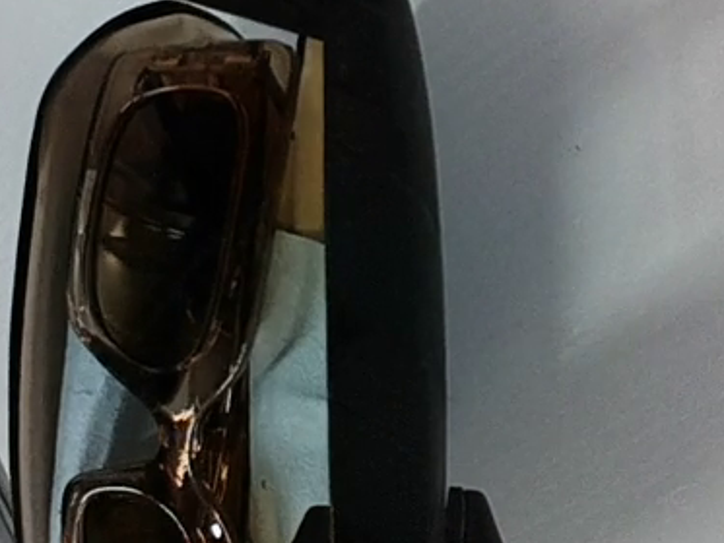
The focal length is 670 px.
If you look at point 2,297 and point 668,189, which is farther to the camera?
point 2,297

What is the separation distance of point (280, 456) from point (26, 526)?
67 millimetres

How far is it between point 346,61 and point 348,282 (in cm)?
2.5

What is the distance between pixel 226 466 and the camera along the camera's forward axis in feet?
0.374

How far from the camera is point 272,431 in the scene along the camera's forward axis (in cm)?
11.0

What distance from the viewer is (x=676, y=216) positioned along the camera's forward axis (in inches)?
5.01

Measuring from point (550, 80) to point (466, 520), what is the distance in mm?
94

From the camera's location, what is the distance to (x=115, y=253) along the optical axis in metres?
0.121

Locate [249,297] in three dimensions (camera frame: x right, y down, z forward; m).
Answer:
(-0.019, 0.005, 0.113)

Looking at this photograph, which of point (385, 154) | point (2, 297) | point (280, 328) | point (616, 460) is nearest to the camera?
point (385, 154)

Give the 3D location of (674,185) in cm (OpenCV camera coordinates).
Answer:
(6.5, -1.7, 12.7)

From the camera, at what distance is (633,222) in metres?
0.130

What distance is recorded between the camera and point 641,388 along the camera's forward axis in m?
0.129

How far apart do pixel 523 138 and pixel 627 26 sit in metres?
0.035

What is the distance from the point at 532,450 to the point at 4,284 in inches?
6.32

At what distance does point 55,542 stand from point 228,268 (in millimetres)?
71

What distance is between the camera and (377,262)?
0.071 metres

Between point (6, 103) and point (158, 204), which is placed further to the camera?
point (6, 103)

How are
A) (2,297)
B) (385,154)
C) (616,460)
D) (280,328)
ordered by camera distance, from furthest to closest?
(2,297) → (616,460) → (280,328) → (385,154)

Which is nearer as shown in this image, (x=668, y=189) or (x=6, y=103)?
(x=668, y=189)

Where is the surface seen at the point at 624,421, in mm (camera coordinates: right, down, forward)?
(54, 32, 131)

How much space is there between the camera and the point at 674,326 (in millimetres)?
127

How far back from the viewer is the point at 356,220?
0.071 m
